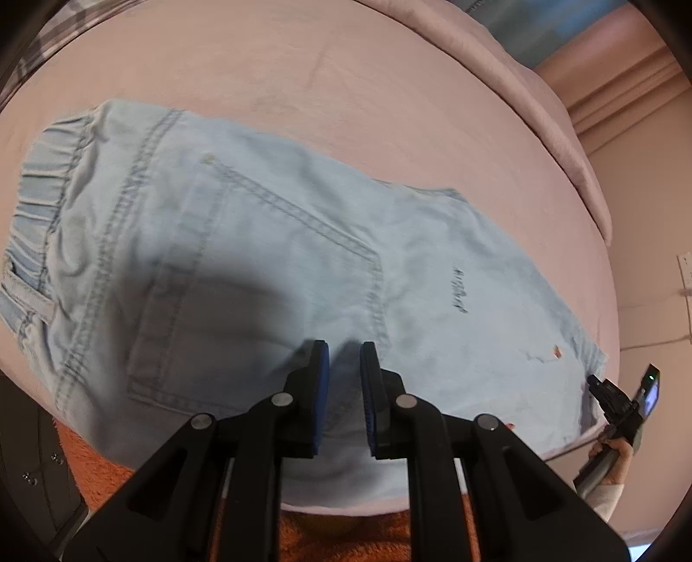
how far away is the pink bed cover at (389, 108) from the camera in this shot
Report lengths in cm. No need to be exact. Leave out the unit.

21

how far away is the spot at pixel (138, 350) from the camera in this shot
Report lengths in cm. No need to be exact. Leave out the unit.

8

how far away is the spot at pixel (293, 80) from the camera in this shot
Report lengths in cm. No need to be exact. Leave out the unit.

17

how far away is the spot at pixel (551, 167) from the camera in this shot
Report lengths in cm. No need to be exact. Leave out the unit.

47

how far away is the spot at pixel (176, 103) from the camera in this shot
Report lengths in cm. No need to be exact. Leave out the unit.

12

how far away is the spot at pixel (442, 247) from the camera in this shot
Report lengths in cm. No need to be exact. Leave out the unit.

17

